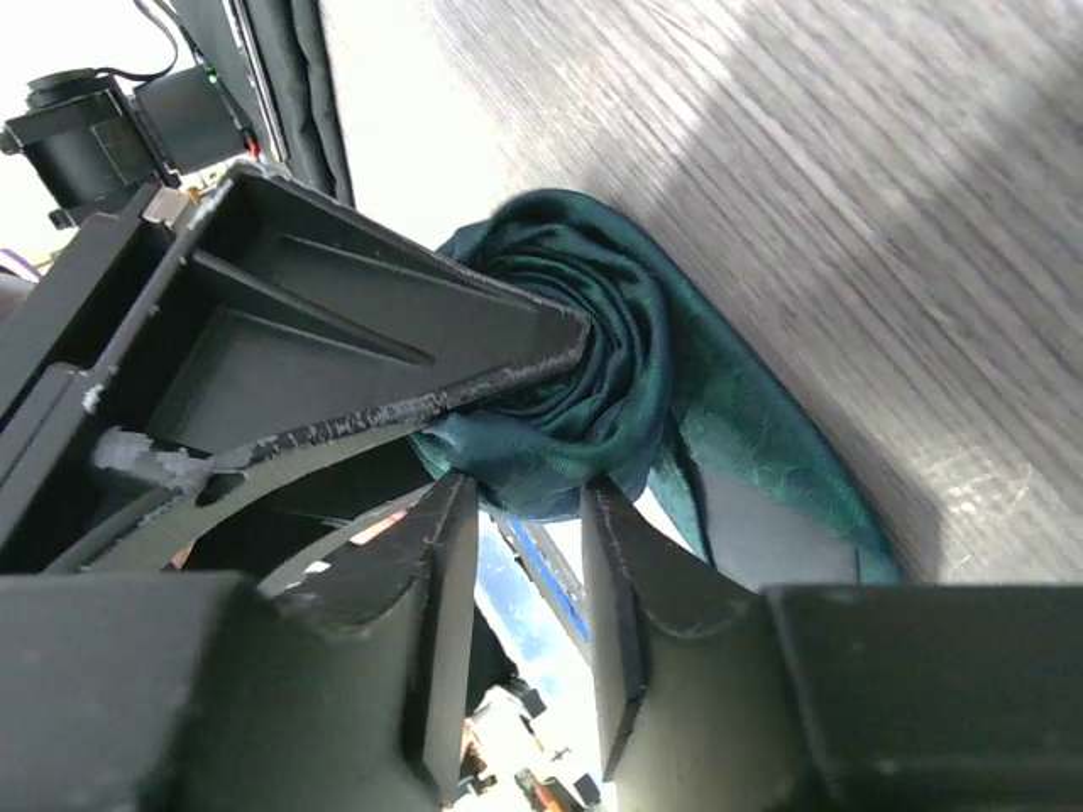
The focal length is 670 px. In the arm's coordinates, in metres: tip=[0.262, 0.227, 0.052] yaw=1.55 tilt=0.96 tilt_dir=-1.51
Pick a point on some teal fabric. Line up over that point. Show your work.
Teal fabric: at (667, 396)
Spot straight below the gripper: (531, 485)
Gap right in the picture ≈ 0.007 m
Gap up in the picture ≈ 0.018 m
Picture right, in the arm's axes = (cos(yaw), sin(yaw)) = (cos(1.55), sin(1.55)) = (0.021, 1.000)
Picture up, in the arm's axes = (-sin(yaw), cos(yaw)) = (-1.000, 0.021)
Move = gap right * picture right + gap up * picture up = 0.007 * (0.021, 1.000) + 0.018 * (-1.000, 0.021) = (-0.018, 0.007) m
Goal = tip + move = (0.262, 0.227) + (-0.018, 0.007) = (0.244, 0.234) m
Length of the move = sqrt((-0.018)^2 + 0.007^2) = 0.019 m
Already lined up (within 0.02 m)? 0.019 < 0.02, so yes
